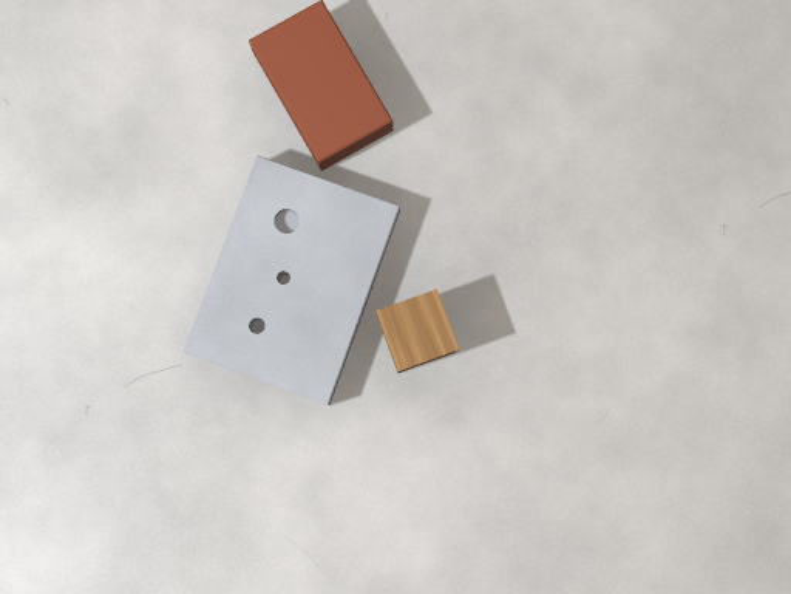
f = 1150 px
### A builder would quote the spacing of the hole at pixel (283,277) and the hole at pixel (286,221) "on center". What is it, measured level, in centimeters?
2.2

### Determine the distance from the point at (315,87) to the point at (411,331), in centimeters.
10.1

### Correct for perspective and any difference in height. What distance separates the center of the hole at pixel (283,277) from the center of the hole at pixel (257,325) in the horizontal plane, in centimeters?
2.1

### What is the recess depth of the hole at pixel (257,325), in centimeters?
1.0

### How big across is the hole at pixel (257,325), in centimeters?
0.6

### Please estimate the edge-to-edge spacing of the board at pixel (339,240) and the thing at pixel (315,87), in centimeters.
0.5

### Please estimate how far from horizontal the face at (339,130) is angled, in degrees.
0

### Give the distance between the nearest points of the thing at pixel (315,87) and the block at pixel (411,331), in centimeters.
6.1

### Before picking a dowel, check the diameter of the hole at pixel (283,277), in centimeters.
0.5

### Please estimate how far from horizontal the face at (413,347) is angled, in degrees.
0

